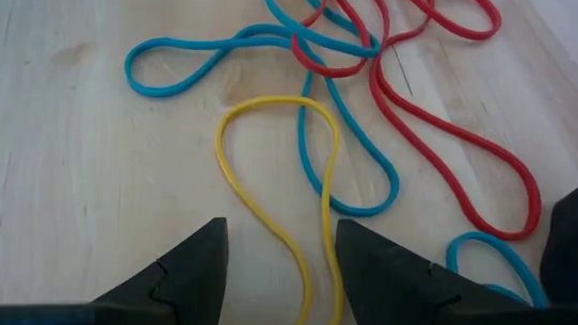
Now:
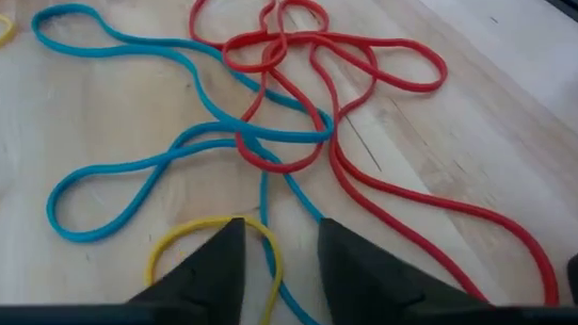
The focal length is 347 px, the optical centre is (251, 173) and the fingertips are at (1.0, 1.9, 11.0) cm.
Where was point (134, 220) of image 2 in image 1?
[194, 88]
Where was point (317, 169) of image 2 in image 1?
[356, 83]
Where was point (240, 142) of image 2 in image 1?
[294, 40]
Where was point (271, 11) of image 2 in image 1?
out of view
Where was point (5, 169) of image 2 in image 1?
[93, 28]
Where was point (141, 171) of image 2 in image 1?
[205, 51]
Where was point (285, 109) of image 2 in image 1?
[339, 28]
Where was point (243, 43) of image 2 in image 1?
out of view
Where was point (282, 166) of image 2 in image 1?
[326, 69]
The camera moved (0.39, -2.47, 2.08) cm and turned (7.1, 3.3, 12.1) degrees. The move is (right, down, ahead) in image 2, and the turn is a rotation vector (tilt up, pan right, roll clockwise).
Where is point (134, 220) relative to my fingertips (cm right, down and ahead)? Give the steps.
Match in image 1: (194, 88)
Lens distortion: small
Corrected for the turn = (194, 88) rotated by (-7.1, -3.3, -12.1) degrees = (163, 147)
Shift in y = 147 - 220 = -73 px
Pixels from centre = 147 - 173 = -26 px
Depth = (focal length * move down - pixels from centre * move ahead) / shift = (347 * (-2.47) - (-26) * 2.08) / (-73) = (-857.09 - (-54.08)) / (-73) = -803.01 / (-73) = 11.0 cm
Right of the camera = (x - centre x) * depth / focal length = (134 - 251) * 11.0 / 347 = -3.7 cm
Down from the camera = (y - centre y) * depth / focal length = (220 - 173) * 11.0 / 347 = 1.5 cm
From the fingertips = (right, down, depth) - fingertips = (-3.7, 1.5, 11.0) - (1.0, 1.9, 11.0) = (-4.7, -0.4, 0.0) cm
If I closed now, would that point be between the fingertips? maybe
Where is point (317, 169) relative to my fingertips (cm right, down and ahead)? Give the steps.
Match in image 1: (356, 83)
Lens distortion: small
Corrected for the turn = (356, 83) rotated by (-7.1, -3.3, -12.1) degrees = (316, 111)
Shift in y = 111 - 169 = -58 px
Pixels from centre = 111 - 173 = -62 px
Depth = (focal length * move down - pixels from centre * move ahead) / shift = (347 * (-2.47) - (-62) * 2.08) / (-58) = (-857.09 - (-128.96)) / (-58) = -728.13 / (-58) = 12.6 cm
Right of the camera = (x - centre x) * depth / focal length = (317 - 251) * 12.6 / 347 = 2.4 cm
Down from the camera = (y - centre y) * depth / focal length = (169 - 173) * 12.6 / 347 = -0.1 cm
From the fingertips = (right, down, depth) - fingertips = (2.4, -0.1, 12.6) - (1.0, 1.9, 11.0) = (1.4, -2.0, 1.6) cm
If I closed now, would that point be between the fingertips? no
